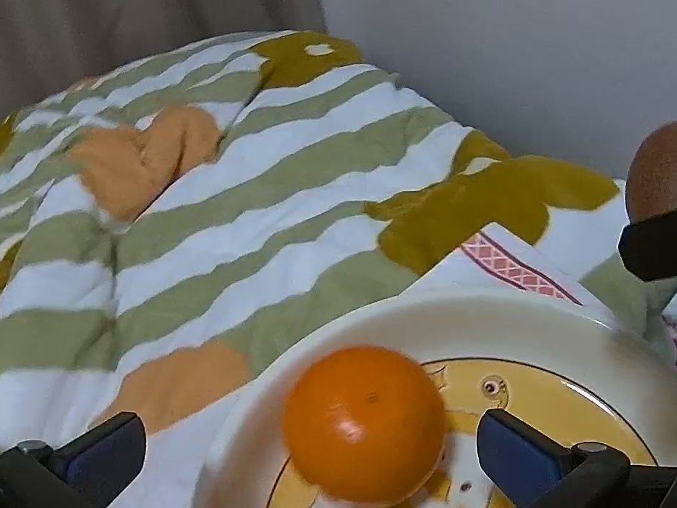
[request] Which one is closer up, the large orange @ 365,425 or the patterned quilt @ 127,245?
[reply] The large orange.
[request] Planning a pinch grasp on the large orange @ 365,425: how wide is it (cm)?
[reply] 6 cm.
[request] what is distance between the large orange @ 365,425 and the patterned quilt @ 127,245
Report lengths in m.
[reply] 0.53 m.
